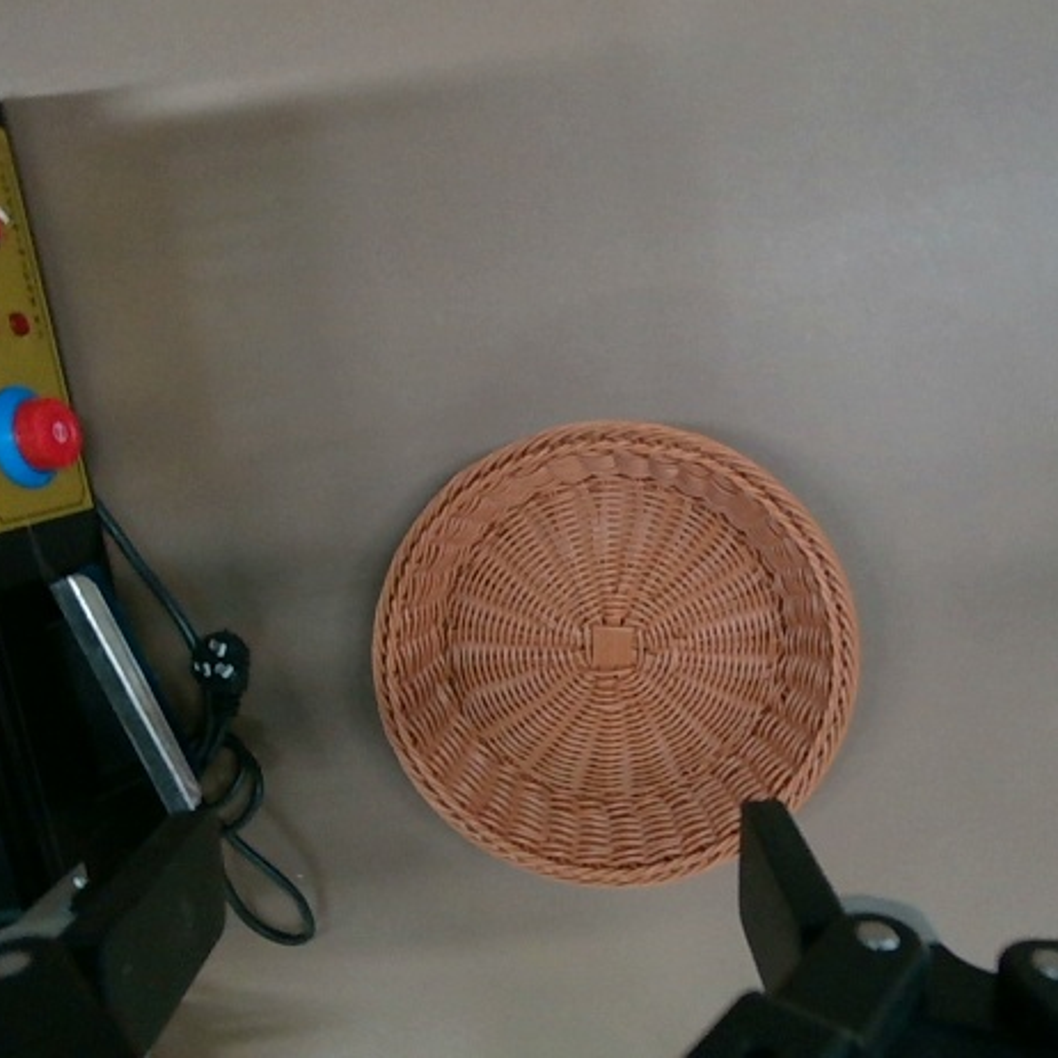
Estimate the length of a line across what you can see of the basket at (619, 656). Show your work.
Actual span ≈ 29.0 cm
Opposite edges: (425, 794), (801, 508)
Span in pixels = sqrt((801 - 425)^2 + (794 - 508)^2) = 472 px
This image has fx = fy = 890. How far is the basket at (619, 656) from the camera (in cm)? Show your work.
Distance = focal length * actual span / span in pixels = 890 * 29.0 / 472 = 54.7 cm
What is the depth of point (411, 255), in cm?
55.1
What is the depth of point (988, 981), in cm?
10.6
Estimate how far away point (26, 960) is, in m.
0.101
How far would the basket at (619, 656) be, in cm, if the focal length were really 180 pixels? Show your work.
Distance = focal length * actual span / span in pixels = 180 * 29.0 / 472 = 11.1 cm
